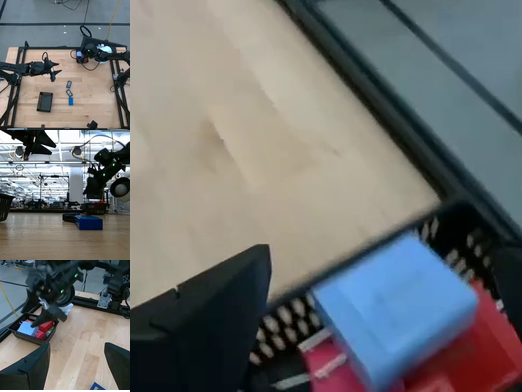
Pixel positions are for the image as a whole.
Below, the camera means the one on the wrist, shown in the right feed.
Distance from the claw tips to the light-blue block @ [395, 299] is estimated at 0.04 meters.
